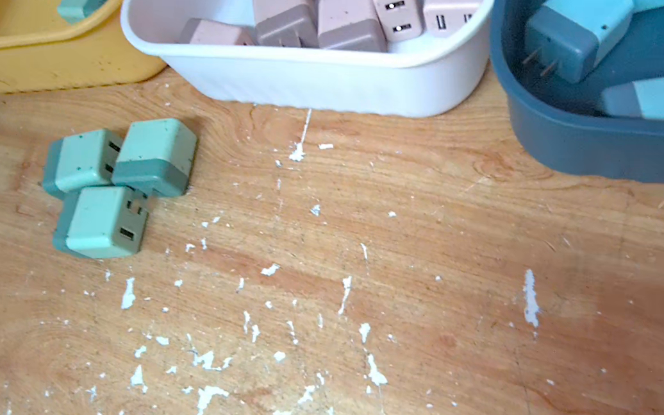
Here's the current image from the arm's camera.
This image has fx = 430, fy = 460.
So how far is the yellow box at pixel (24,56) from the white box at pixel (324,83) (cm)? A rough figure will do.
25
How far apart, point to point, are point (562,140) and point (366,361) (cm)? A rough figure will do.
14
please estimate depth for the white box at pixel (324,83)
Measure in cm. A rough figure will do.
26
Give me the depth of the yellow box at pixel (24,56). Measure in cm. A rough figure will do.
37
